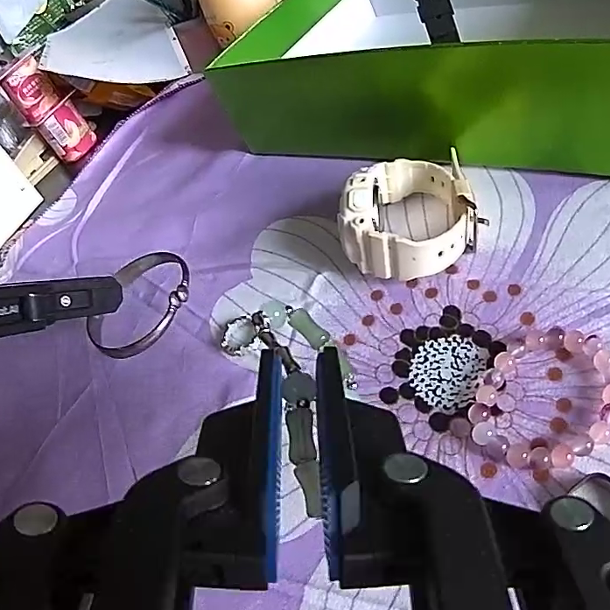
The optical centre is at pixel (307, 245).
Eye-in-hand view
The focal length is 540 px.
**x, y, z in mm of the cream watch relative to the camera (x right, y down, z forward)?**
[33, 11, 227]

